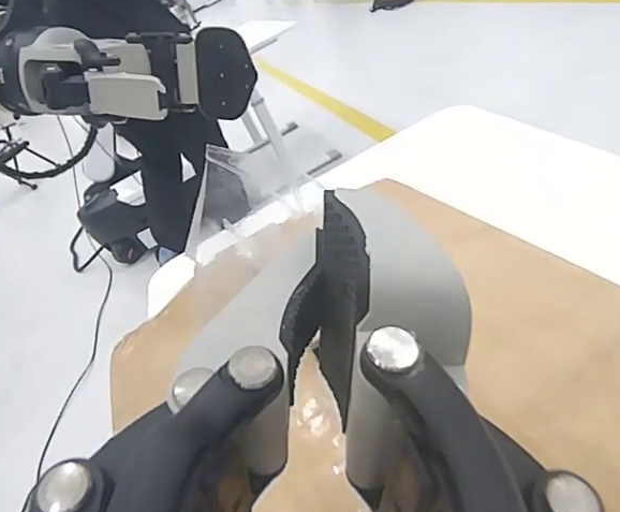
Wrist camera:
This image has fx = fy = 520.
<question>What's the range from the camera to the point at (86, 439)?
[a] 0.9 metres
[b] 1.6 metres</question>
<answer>b</answer>
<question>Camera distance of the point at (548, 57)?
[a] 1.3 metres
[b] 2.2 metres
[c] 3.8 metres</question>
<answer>b</answer>
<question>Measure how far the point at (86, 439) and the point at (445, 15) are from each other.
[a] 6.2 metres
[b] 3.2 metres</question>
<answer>b</answer>
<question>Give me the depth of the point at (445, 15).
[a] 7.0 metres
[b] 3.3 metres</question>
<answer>b</answer>
